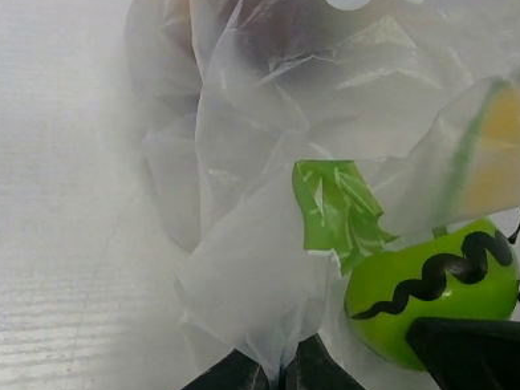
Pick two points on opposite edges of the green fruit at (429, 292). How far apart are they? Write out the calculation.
True size ~ 7.8 cm
Edge pixels: (359, 335), (509, 245)
Apparent size = sqrt((509 - 359)**2 + (335 - 245)**2) = 175 px
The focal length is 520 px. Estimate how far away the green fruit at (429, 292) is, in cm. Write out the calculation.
Depth = focal length * true size / apparent size = 520 * 7.8 / 175 = 23.2 cm
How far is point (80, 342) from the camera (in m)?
0.22
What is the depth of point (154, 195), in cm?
25.2
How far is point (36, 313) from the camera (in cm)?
21.6
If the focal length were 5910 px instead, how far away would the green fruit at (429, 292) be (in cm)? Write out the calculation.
Depth = focal length * true size / apparent size = 5910 * 7.8 / 175 = 263.4 cm
